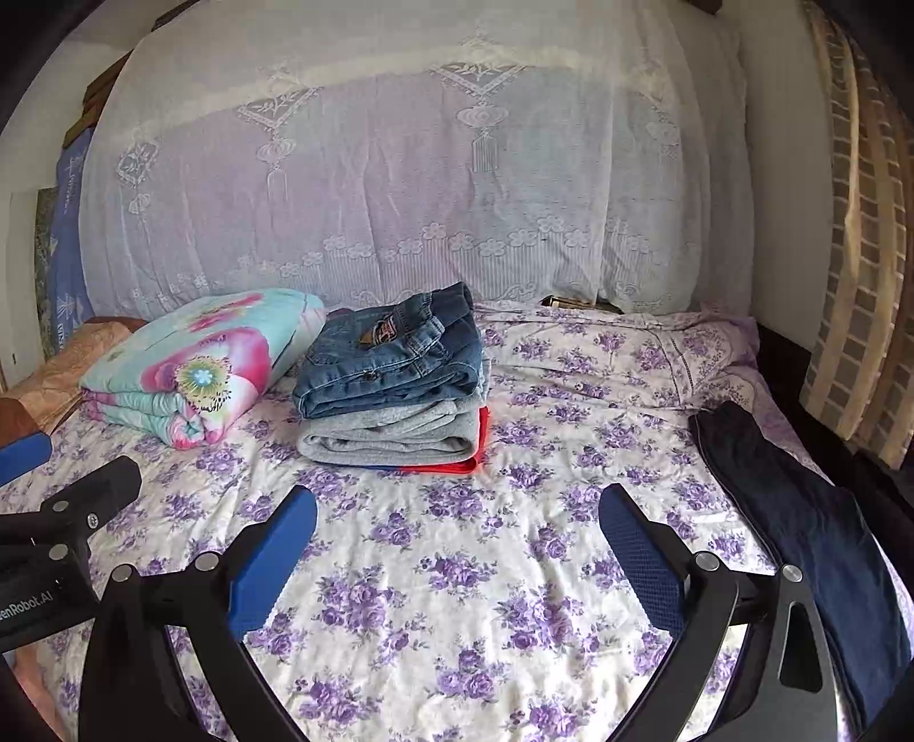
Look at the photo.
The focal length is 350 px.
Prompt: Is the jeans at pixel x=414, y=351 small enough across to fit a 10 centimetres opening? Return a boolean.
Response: false

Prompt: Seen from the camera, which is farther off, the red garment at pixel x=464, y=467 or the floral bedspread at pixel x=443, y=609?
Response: the red garment

